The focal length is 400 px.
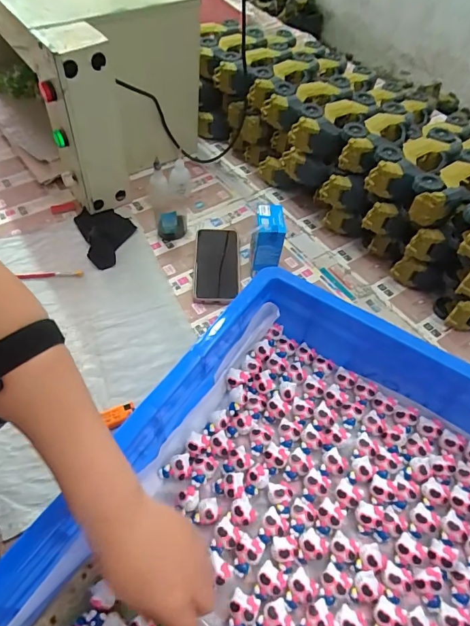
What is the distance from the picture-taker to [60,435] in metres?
0.28

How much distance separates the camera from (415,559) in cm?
40.0

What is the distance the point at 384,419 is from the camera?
49.3 centimetres

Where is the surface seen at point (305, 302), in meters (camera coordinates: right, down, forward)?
(0.085, -0.013, 0.498)

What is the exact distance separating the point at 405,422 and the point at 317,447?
110 millimetres

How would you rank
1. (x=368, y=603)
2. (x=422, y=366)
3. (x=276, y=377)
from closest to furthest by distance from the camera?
1. (x=368, y=603)
2. (x=422, y=366)
3. (x=276, y=377)

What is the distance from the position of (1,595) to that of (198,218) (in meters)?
0.61

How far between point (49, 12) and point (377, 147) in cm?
54.9

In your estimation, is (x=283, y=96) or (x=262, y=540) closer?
(x=262, y=540)

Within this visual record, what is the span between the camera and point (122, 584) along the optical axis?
0.940 ft

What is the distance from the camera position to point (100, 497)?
288 millimetres

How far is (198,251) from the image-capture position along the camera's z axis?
0.71 meters

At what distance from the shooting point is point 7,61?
0.93 metres

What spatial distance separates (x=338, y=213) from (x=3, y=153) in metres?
0.69

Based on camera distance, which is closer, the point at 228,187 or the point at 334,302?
the point at 334,302

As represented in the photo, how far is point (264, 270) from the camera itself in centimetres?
50.4

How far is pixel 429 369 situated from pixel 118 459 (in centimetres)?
34.8

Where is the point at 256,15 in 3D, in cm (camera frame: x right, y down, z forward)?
(7.0, -97.8, 132.8)

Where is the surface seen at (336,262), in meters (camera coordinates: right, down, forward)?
(0.178, -0.091, 0.726)

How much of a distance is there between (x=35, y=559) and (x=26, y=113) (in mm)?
912

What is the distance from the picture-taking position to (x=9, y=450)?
19.23 inches

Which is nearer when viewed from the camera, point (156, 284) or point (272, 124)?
point (156, 284)

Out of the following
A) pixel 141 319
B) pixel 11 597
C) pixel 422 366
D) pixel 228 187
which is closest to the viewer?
pixel 11 597
